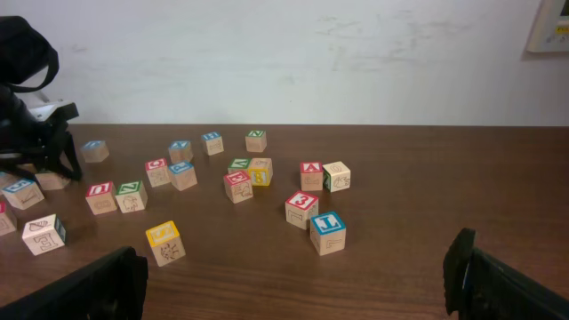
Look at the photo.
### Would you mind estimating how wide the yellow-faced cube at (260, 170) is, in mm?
About 35 mm

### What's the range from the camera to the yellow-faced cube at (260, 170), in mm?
About 419 mm

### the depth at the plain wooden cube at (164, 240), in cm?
About 30 cm

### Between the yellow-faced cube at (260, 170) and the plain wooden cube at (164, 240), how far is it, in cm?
About 16 cm

